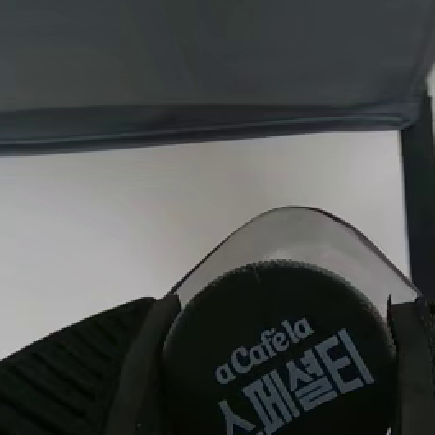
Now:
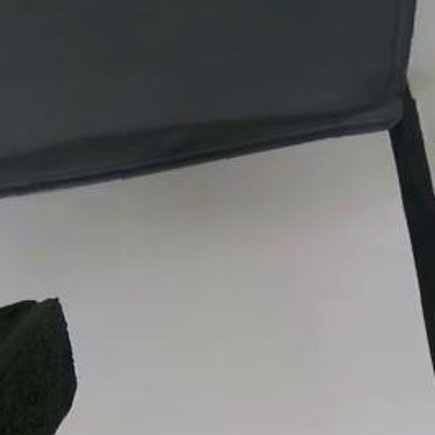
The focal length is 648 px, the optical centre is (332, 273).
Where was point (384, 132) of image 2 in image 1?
[394, 131]
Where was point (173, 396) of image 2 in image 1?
hidden
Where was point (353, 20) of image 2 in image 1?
[382, 15]
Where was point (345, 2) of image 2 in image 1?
out of view
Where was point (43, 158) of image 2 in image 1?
out of view
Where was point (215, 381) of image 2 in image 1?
hidden
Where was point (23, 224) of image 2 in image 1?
out of view
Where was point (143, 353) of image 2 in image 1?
hidden
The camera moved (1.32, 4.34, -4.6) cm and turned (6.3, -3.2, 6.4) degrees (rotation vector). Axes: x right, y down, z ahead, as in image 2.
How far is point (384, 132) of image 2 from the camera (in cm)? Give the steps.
Match in image 1: (394, 131)
Lens distortion: small
Corrected for the turn = (394, 131) rotated by (-6.3, 3.2, -6.4) degrees = (417, 196)
Parallax in y = 196 - 132 = 64 px
Pixels from centre = 196 - 273 = -77 px
Depth = (focal length * move down - pixels from centre * move ahead) / parallax = (648 * 4.34 - (-77) * (-4.6)) / 64 = (2812.32 - 354.2) / 64 = 2458.12 / 64 = 38.4 cm
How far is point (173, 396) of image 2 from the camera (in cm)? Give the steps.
Match in image 1: hidden, so can't triangulate
Depth by eye ~ 34.5 cm
